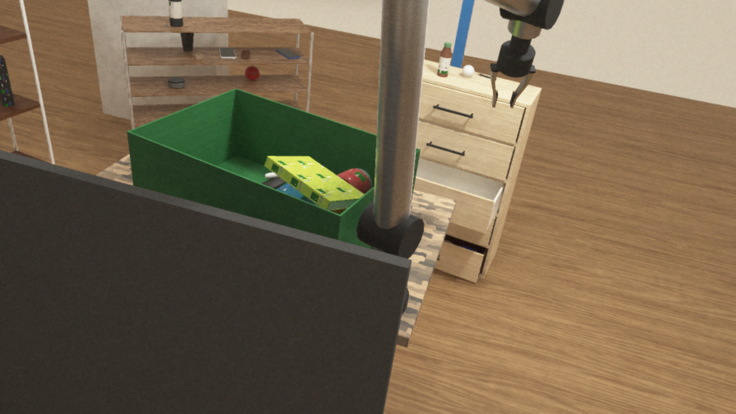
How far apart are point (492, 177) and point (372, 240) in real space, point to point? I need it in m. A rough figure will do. 1.3 m
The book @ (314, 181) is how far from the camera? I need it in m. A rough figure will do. 1.3 m
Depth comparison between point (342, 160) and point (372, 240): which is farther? point (342, 160)
